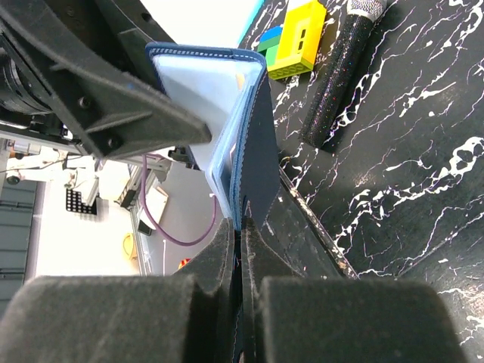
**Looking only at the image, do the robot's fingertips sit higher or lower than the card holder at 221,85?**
Lower

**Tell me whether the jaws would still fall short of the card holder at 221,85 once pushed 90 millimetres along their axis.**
No

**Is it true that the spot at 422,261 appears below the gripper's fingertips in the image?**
Yes

